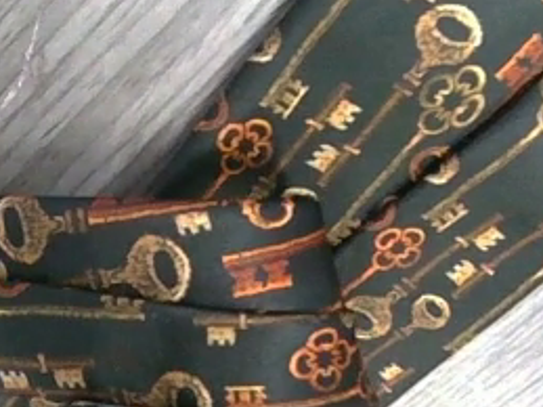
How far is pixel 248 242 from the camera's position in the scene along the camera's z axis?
142mm

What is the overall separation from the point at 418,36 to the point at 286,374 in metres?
0.06

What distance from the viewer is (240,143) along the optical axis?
146 millimetres

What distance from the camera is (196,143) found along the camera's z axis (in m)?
0.14

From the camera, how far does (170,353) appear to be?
139 mm

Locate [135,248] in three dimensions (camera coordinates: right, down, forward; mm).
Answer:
(-21, 7, 139)

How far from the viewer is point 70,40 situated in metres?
0.13

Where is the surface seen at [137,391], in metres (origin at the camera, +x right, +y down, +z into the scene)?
(-0.021, 0.029, 0.139)

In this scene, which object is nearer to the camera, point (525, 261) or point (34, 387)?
point (34, 387)

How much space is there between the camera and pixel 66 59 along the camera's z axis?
0.444 feet

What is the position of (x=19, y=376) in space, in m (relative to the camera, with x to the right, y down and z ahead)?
(-0.040, 0.027, 0.138)

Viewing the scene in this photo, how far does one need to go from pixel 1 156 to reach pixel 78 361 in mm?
34

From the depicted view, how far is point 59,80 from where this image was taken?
0.448 feet

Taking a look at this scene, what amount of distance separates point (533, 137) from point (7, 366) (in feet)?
0.30

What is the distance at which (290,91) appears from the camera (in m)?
0.14

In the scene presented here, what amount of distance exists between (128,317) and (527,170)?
0.07m

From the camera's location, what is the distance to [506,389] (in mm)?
193
